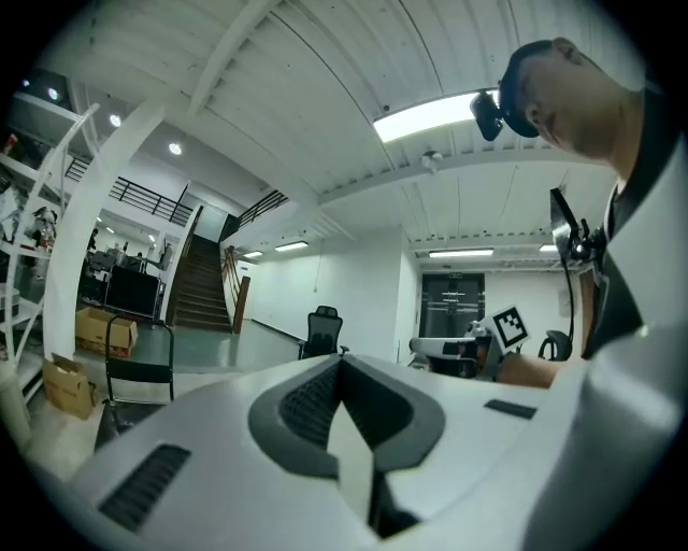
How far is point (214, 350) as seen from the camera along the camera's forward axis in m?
1.84

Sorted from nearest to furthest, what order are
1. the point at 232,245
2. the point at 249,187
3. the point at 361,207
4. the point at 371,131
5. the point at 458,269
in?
the point at 371,131
the point at 361,207
the point at 458,269
the point at 232,245
the point at 249,187

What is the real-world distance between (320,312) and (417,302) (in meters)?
3.10

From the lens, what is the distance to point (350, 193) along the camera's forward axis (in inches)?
79.40

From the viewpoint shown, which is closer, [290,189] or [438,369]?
[438,369]

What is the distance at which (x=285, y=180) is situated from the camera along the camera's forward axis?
76.50 inches

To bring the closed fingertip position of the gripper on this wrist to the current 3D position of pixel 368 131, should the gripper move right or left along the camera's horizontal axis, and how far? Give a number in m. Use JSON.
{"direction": "right", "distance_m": 0.259}

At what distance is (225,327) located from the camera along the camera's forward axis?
294.7 cm

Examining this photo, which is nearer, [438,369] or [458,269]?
[438,369]

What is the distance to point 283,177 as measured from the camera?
190.4 centimetres

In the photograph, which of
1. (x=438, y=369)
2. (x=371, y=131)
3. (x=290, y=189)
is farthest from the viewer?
(x=290, y=189)

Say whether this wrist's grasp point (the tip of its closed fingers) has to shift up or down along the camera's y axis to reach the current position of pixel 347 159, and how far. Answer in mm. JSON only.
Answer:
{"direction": "up", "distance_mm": 1417}

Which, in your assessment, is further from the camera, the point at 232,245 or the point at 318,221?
the point at 232,245

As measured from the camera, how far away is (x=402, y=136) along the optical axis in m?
0.95

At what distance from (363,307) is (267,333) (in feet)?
8.66

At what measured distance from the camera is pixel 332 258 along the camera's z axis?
364.4cm

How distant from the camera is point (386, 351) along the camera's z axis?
2.45 metres

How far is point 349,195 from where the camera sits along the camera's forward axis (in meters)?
2.03

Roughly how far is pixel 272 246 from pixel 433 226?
15.098 feet

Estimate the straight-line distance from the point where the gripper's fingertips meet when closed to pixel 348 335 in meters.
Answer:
2.99

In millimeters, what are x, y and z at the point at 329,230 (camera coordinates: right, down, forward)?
(-261, -996, 3552)

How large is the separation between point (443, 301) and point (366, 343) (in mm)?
3126

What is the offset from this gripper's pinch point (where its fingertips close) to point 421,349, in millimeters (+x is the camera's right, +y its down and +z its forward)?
(127, 70, 132)

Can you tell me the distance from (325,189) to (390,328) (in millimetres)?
2409

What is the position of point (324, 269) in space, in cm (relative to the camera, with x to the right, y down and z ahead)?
(-39.2, -13.1, 370.5)

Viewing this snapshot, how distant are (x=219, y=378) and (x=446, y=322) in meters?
5.18

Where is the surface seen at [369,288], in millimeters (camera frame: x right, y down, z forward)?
(512, 250, 2926)
